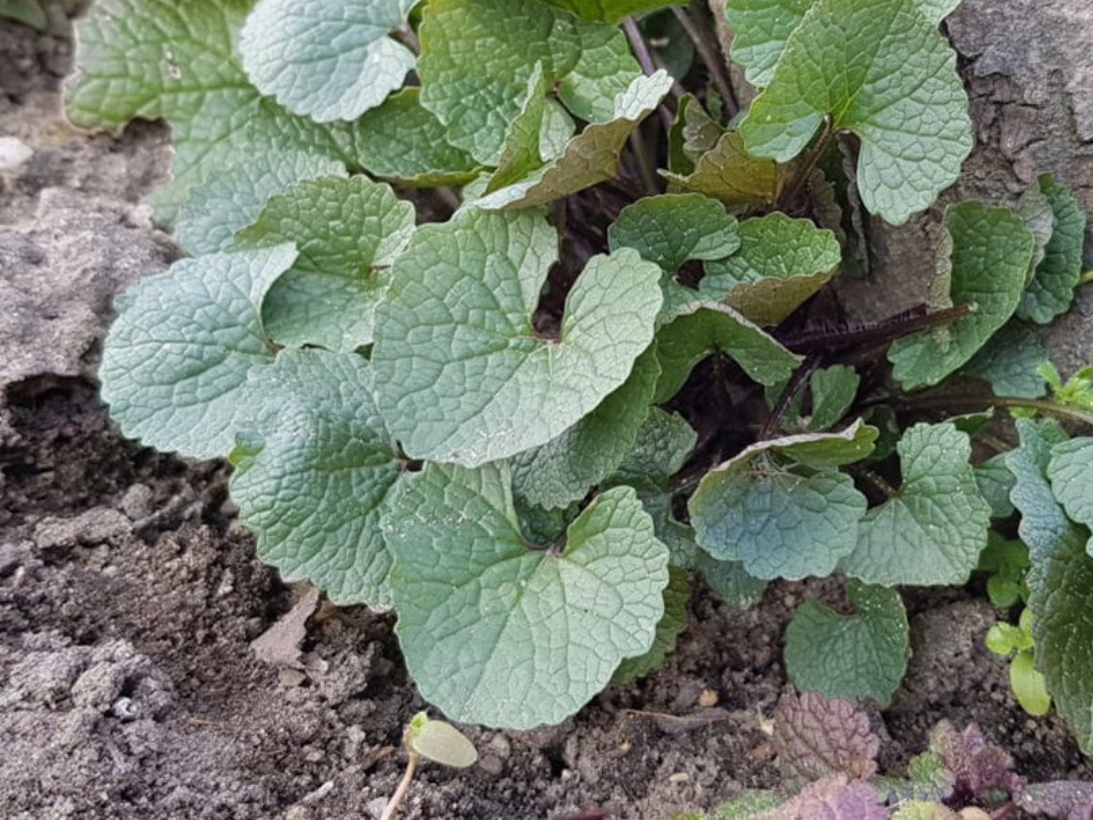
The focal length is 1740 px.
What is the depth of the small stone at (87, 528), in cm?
41.2
